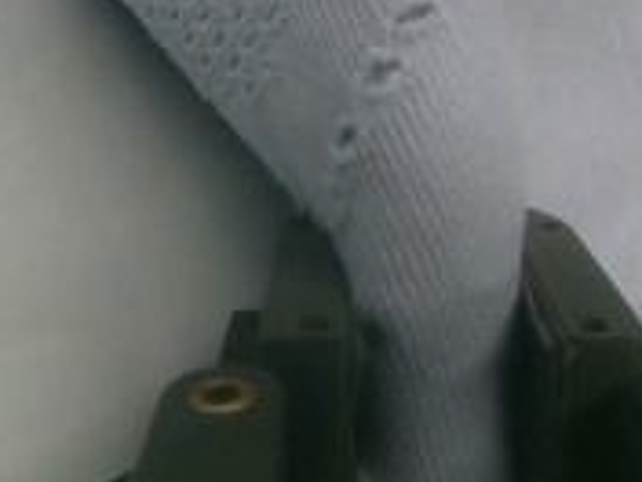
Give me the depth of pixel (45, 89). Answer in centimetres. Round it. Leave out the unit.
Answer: 12
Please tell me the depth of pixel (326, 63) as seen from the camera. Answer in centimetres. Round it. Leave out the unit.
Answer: 8
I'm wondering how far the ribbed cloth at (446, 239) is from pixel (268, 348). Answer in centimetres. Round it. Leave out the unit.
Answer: 2
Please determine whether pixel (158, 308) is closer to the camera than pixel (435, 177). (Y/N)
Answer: N
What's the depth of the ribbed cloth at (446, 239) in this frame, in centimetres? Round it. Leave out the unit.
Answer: 8
